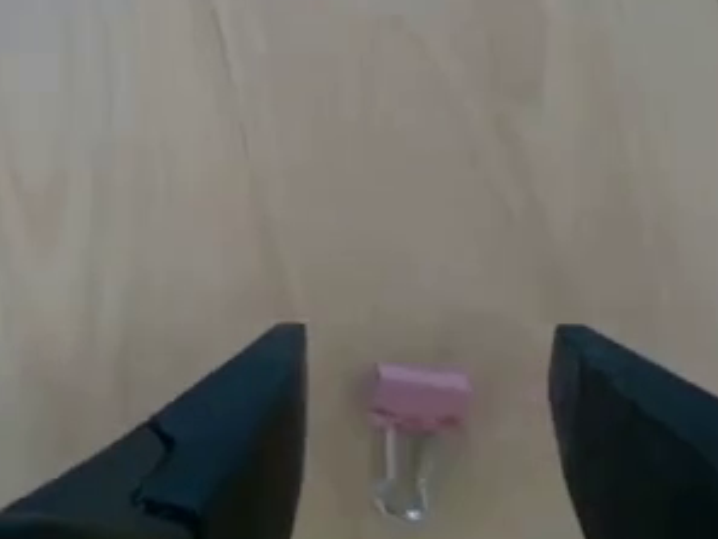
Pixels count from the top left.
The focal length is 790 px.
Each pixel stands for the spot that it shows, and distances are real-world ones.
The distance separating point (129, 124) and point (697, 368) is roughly 104 mm.
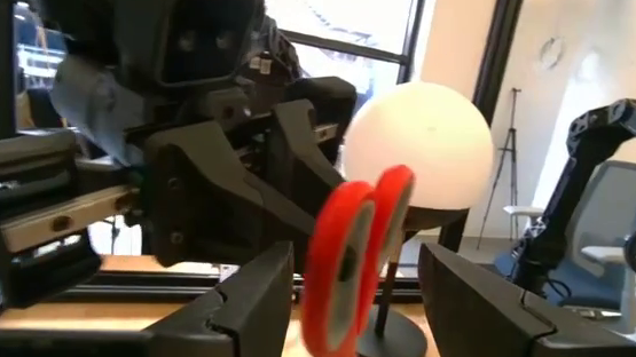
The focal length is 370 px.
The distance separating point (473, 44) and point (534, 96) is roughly 818 mm.
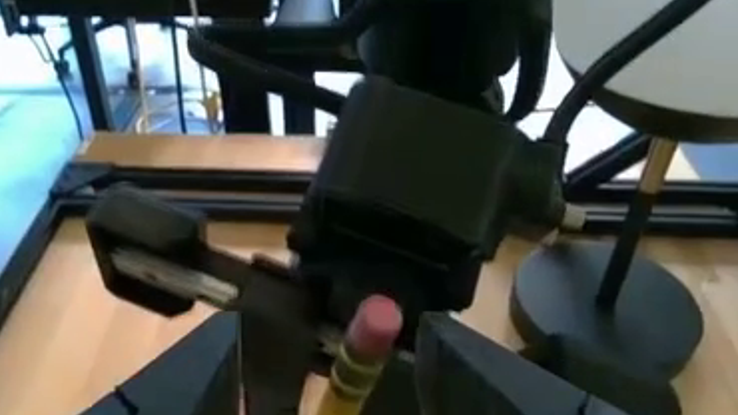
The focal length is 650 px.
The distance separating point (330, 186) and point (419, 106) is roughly 31 mm.
